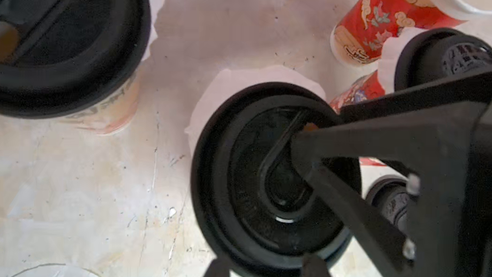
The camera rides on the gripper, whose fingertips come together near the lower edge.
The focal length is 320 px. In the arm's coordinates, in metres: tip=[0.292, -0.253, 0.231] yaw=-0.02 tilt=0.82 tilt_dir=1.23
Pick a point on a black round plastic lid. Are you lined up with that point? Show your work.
Black round plastic lid: pixel (238, 187)
Spot straight below the gripper: (233, 252)
Offset right in the image ~ 0.001 m
Offset up in the image ~ 0.025 m
Image right, in the arm's axes = (cos(yaw), sin(yaw)) = (cos(-0.02), sin(-0.02)) = (1.000, -0.020)
Image up, in the arm's axes = (-sin(yaw), cos(yaw)) = (0.020, 1.000)
Move = offset right * image right + offset up * image up = 0.001 * (1.000, -0.020) + 0.025 * (0.020, 1.000) = (0.002, 0.025) m
Goal = tip + move = (0.292, -0.253) + (0.002, 0.025) = (0.294, -0.228) m
Length of the move = sqrt(0.002**2 + 0.025**2) = 0.025 m
Lined up (within 0.02 m)? 0.025 >= 0.02, so no
